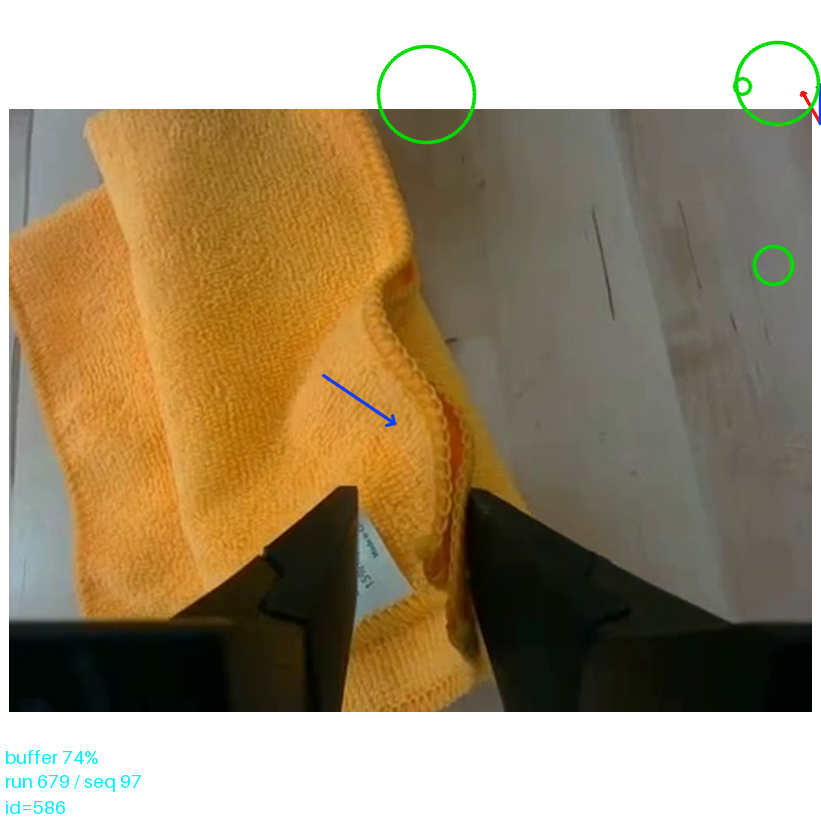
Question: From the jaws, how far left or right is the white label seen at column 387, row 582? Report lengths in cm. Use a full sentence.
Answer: Laterally, the white label seen at column 387, row 582 lies away from the gripper tips by 0.4 cm to the left.

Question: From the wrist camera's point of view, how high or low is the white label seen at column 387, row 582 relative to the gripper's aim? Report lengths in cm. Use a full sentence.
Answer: The vertical component of the white label seen at column 387, row 582's offset from the gripper axis, in the wrist image, is 1.8 cm down.

